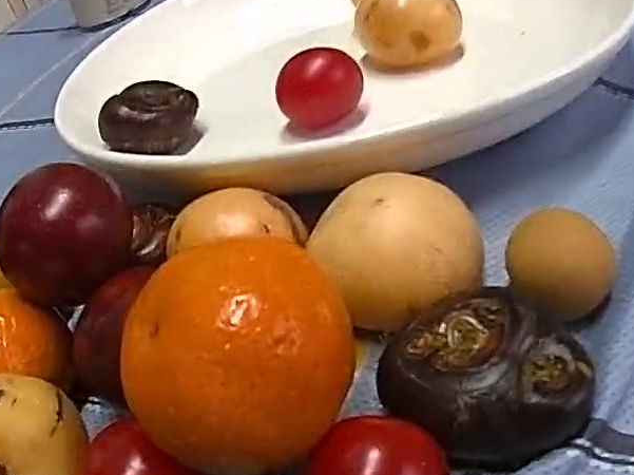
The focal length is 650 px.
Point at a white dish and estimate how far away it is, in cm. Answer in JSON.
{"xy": [545, 6], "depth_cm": 26.9}
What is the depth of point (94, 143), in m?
0.226
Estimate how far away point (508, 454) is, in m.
0.132
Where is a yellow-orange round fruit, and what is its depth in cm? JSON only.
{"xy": [241, 340], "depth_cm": 10.8}
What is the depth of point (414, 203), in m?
0.159
